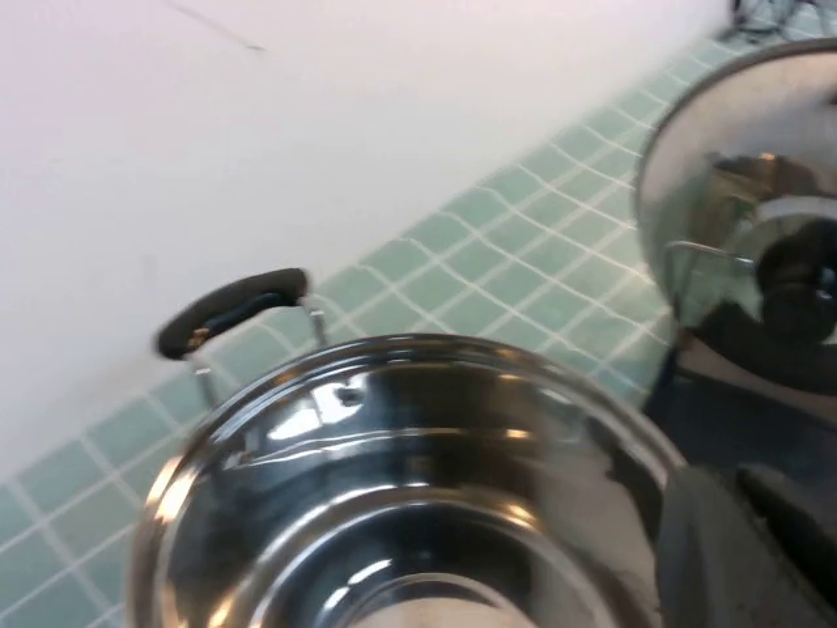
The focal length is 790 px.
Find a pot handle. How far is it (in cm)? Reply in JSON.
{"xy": [233, 304], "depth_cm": 38.1}
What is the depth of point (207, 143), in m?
0.46
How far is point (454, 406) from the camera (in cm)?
42.3
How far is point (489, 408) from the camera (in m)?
0.42
